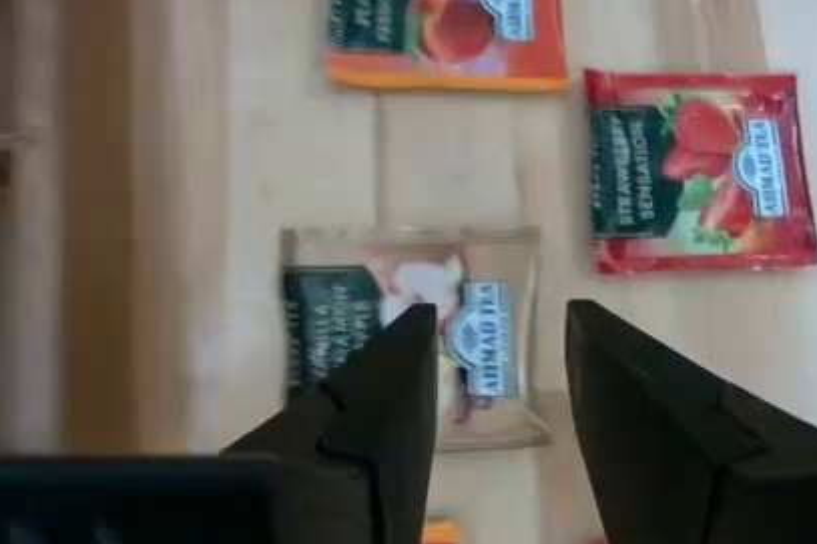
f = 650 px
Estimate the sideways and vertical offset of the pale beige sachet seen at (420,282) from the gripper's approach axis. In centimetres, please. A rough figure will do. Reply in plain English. To center the pale beige sachet seen at (420,282) on the tool axis, the gripper moves 2 centimetres to the left and 3 centimetres down.
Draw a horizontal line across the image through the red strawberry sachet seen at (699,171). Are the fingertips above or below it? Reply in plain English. The fingertips appear below the red strawberry sachet seen at (699,171) in the image.
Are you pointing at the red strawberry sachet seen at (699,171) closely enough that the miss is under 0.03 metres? No.
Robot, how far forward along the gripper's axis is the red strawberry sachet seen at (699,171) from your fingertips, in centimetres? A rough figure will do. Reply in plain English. Projected onto the approach axis, the distance from the fingertips to the red strawberry sachet seen at (699,171) comes to 10 centimetres.
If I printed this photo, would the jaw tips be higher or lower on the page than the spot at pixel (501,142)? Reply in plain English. In the photo, the jaw tips appear lower than the spot at pixel (501,142).
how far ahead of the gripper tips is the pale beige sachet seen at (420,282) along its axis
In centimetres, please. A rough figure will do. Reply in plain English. The along-axis distance from the fingertips to the pale beige sachet seen at (420,282) works out to 8 centimetres.
